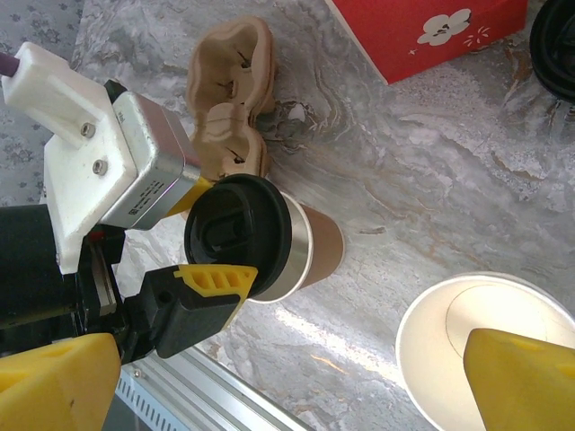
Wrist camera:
Looking from the bottom of the picture upward, is the lidded cup at [270, 237] seen earlier than the loose black lid at [557, 46]? -> yes
If the loose black lid at [557, 46] rolls and bumps the lidded cup at [270, 237], does the lidded cup at [270, 237] get pushed left or right as the camera sees it? -> left
If my eyes are on the loose black lid at [557, 46] and I'm where the camera is, should I glance left or right to spot the lidded cup at [270, 237]? -> left
